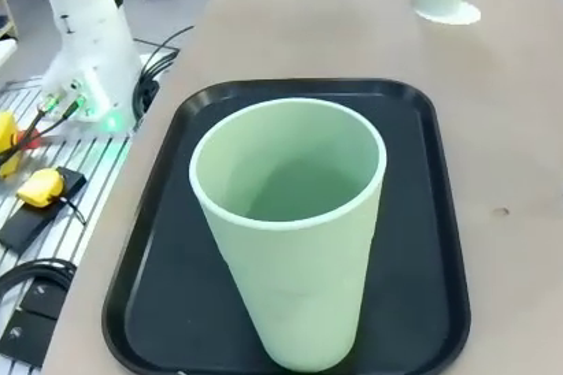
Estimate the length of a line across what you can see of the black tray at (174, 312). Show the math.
True span ≈ 26.1 cm
Opposite edges: (132, 234), (458, 234)
Span in pixels = 458 - 132 = 326 px
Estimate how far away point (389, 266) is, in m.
0.368
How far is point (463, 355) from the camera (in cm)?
32.2
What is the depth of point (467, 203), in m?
0.406
